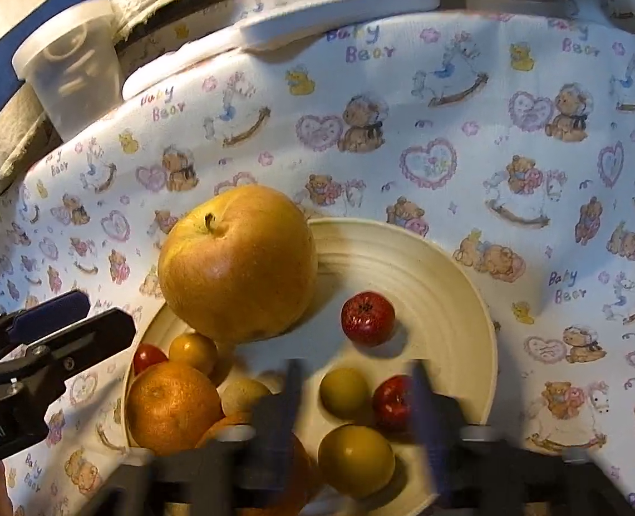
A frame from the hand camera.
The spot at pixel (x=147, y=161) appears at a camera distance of 22.5 cm.
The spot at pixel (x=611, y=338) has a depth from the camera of 15.1 cm.
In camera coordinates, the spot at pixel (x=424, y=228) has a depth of 22.3 cm.
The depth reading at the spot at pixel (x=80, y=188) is 24.4 cm.
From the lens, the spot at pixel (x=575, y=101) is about 14.7 cm away.
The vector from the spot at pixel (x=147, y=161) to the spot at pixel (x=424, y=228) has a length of 20.6 cm.
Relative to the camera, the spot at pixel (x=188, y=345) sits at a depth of 17.2 cm.
